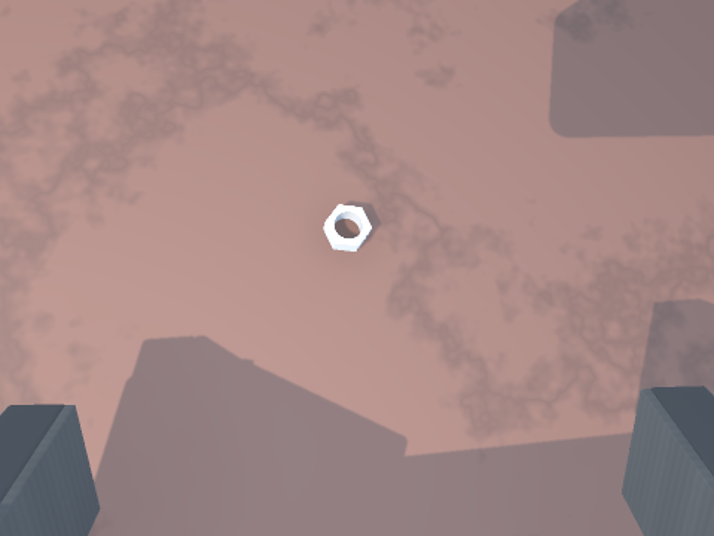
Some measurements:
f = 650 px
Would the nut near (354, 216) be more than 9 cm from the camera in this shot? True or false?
true

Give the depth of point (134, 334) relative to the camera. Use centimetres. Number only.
14.5

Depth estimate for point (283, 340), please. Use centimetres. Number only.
15.0

